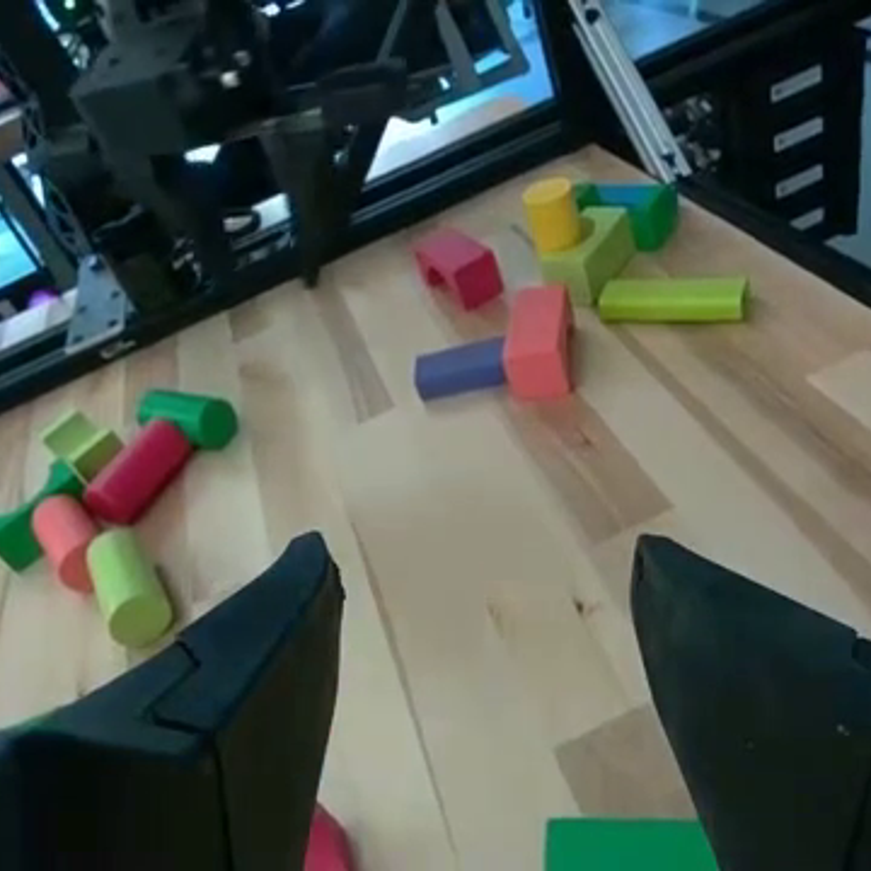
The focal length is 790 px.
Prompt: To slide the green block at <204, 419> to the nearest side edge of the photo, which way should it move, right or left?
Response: Left

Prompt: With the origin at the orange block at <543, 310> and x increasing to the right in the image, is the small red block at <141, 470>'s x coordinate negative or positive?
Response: Negative

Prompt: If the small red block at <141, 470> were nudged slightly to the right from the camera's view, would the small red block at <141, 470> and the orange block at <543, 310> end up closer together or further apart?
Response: Closer together

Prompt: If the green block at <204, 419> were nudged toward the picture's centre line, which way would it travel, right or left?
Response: Right

